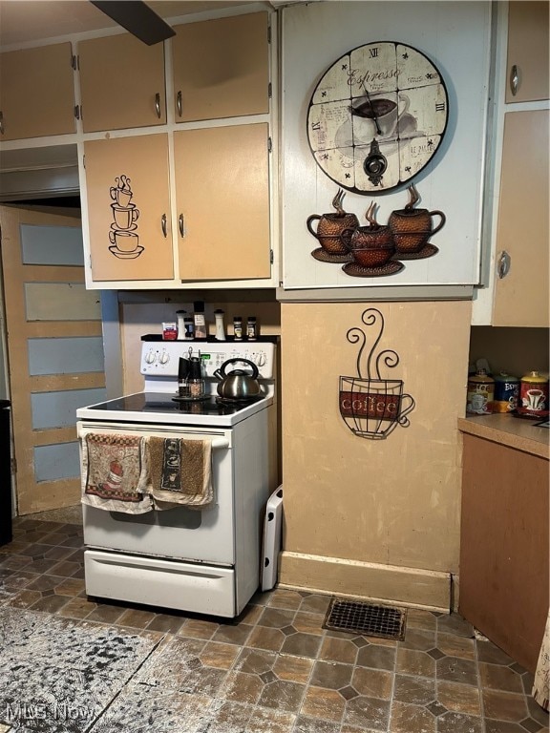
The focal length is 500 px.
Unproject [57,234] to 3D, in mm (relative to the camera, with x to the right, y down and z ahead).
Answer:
(-1400, -852, 3234)

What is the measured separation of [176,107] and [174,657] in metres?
2.33

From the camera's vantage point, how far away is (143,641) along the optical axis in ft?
6.49

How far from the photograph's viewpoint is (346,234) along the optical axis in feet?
6.98

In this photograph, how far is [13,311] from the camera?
3.12m

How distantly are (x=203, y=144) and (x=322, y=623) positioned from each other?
216 cm

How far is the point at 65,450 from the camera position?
334cm

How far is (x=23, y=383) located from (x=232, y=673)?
2.21m

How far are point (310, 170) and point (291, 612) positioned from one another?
191 centimetres

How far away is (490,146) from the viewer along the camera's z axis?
1.94 meters

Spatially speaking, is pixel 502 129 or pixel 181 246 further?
pixel 181 246

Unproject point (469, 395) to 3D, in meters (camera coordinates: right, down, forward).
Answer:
(0.87, 0.13, 2.25)

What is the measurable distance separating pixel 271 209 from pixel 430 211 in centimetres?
68

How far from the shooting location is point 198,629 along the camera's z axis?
6.78 feet

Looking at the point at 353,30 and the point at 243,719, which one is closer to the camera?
the point at 243,719

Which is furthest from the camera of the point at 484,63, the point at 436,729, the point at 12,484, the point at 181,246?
the point at 12,484

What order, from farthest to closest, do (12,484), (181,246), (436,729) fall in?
1. (12,484)
2. (181,246)
3. (436,729)

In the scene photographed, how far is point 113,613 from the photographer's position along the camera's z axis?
86.0 inches

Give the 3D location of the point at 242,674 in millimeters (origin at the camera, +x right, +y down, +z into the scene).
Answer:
(-118, 1105, 1801)

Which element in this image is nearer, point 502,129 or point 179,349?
point 502,129

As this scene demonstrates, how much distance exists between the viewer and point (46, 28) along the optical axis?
7.73 ft

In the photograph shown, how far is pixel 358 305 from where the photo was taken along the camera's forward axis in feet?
7.15

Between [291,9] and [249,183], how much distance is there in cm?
71
